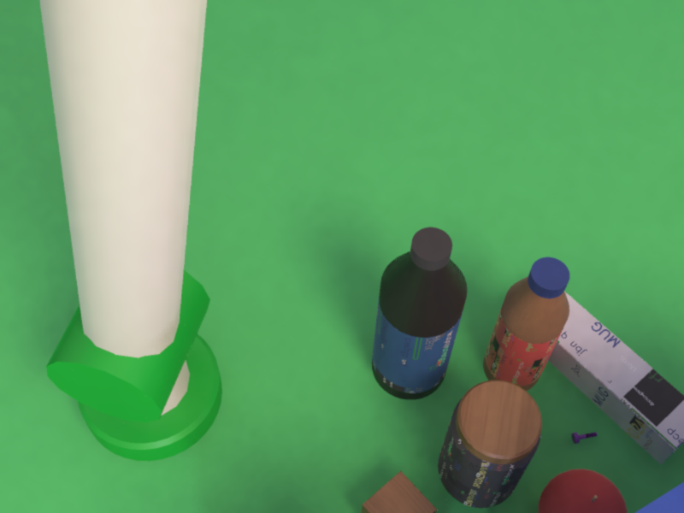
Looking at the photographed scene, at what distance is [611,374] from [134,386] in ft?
1.342

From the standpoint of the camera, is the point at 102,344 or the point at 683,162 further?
the point at 683,162

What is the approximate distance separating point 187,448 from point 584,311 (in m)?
0.375

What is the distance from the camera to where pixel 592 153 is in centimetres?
96.2

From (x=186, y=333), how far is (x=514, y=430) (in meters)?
0.260

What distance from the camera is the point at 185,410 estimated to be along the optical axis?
75.4cm

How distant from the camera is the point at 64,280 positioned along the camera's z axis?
2.829 ft

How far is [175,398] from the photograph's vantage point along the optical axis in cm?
74.7

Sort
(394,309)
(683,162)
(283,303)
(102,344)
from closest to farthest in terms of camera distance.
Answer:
1. (102,344)
2. (394,309)
3. (283,303)
4. (683,162)

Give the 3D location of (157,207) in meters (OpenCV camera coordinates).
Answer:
(-0.100, -0.027, 0.485)

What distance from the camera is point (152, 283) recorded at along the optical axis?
0.559 meters

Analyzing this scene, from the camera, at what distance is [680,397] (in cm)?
76.7

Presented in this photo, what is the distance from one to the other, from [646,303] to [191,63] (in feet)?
1.967

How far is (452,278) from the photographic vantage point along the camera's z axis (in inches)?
26.62

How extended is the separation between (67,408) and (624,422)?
0.492 m

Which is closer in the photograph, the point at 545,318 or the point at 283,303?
the point at 545,318

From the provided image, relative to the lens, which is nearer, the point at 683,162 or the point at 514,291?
the point at 514,291

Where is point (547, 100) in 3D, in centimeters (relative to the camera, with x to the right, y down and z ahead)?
(23.2, -17.6, 100.3)

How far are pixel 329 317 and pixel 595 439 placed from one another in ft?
0.867

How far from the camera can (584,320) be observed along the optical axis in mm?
807

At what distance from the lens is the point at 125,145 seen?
0.427 m

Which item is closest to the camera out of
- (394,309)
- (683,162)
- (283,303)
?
(394,309)

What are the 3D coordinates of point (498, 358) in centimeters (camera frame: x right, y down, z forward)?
(13.6, 8.9, 77.2)
